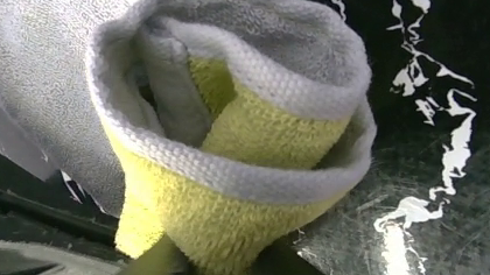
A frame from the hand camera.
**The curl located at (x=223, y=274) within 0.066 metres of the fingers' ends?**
yes

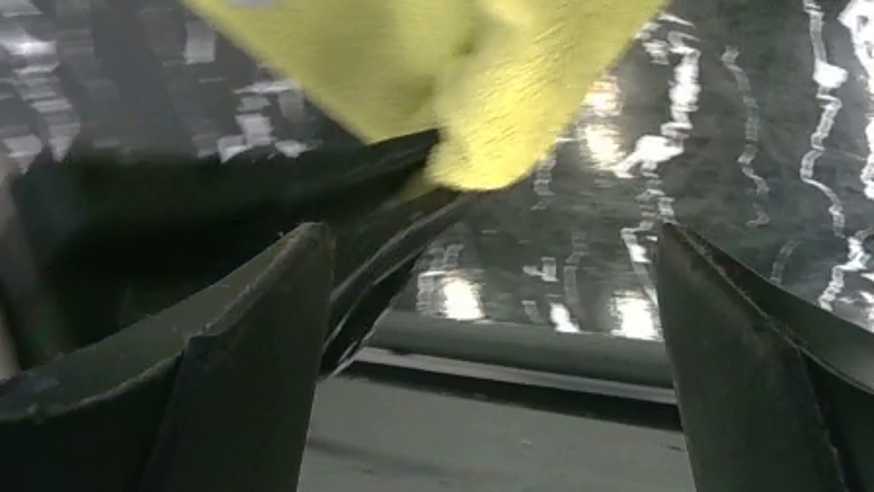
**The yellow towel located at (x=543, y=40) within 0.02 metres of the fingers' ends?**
no

